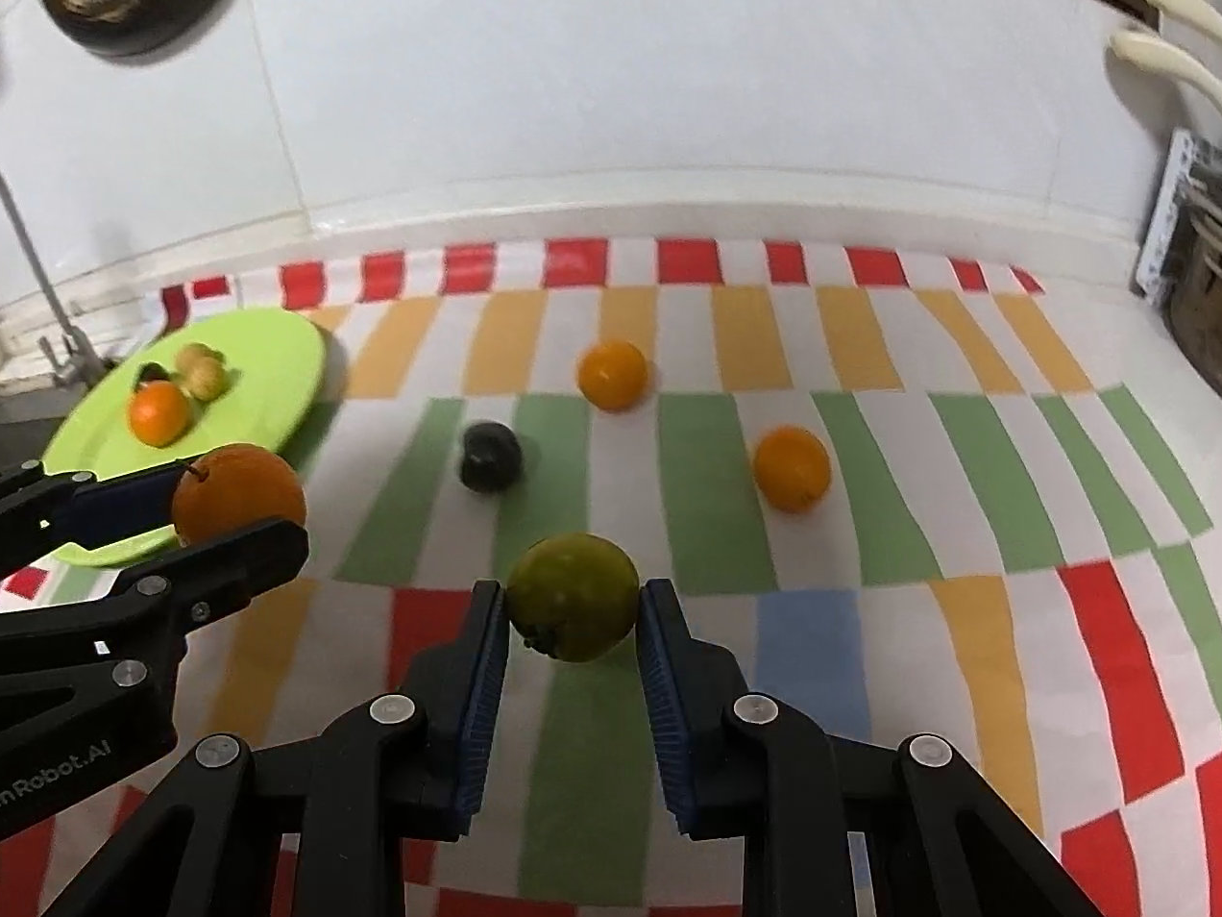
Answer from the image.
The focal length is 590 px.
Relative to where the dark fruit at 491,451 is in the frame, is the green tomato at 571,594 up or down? down
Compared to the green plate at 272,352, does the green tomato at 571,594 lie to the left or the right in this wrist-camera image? right
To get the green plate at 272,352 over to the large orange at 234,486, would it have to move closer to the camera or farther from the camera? closer
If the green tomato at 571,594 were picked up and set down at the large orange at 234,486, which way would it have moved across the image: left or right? left
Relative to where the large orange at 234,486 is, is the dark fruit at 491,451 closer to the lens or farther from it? farther
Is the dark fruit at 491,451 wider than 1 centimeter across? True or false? true
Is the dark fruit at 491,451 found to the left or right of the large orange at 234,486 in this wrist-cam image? right
